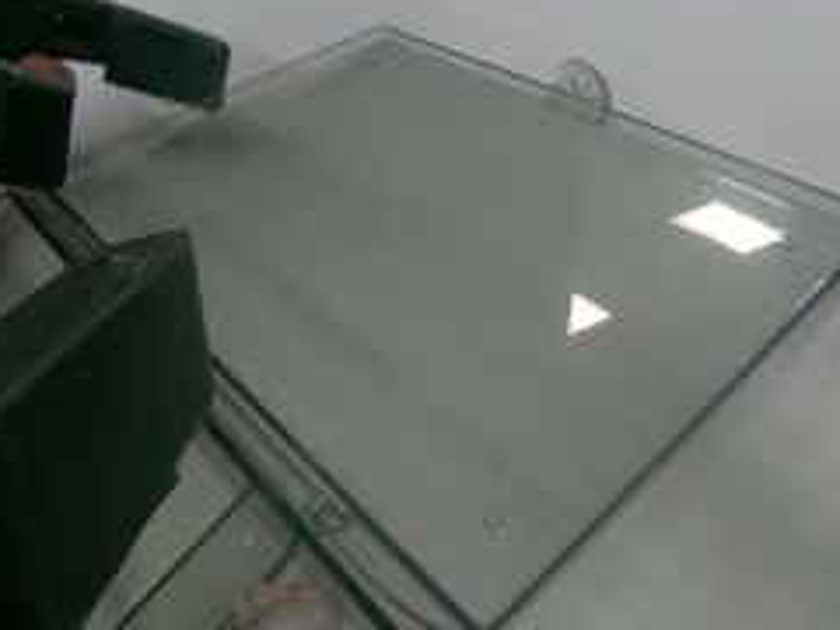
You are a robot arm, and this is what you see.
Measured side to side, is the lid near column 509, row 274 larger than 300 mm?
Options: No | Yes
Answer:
No
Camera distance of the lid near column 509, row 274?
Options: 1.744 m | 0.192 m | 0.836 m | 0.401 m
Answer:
0.192 m
